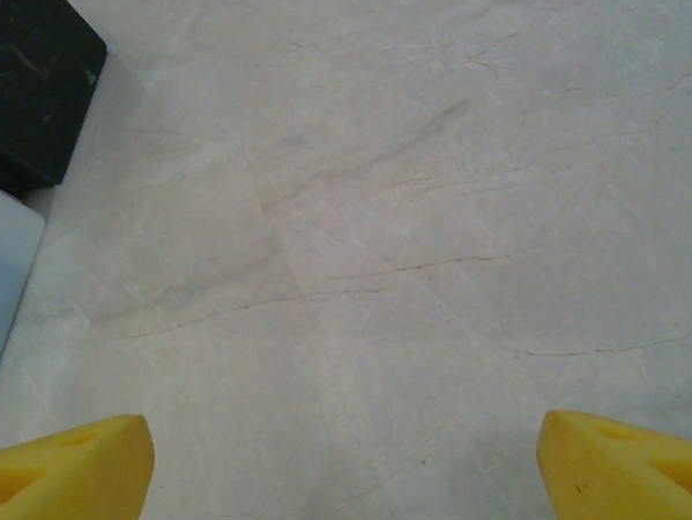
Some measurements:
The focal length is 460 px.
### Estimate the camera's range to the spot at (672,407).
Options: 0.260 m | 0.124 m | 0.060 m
0.124 m

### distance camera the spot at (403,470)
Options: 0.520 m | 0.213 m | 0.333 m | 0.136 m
0.136 m

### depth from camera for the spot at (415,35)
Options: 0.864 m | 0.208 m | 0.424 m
0.208 m

